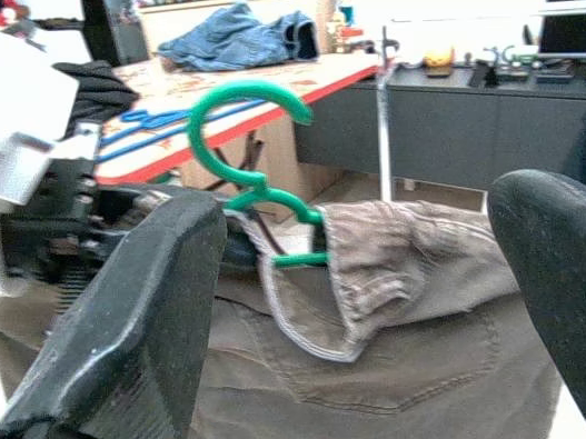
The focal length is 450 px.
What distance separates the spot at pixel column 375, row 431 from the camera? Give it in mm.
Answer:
226mm.
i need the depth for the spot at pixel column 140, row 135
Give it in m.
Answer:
0.722m.
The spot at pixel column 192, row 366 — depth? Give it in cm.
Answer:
7.4cm.
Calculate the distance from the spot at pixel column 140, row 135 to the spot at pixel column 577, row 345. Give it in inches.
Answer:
28.7in.
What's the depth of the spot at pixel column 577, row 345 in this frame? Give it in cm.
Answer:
7.2cm.
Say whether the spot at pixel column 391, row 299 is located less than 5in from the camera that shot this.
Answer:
Nope.
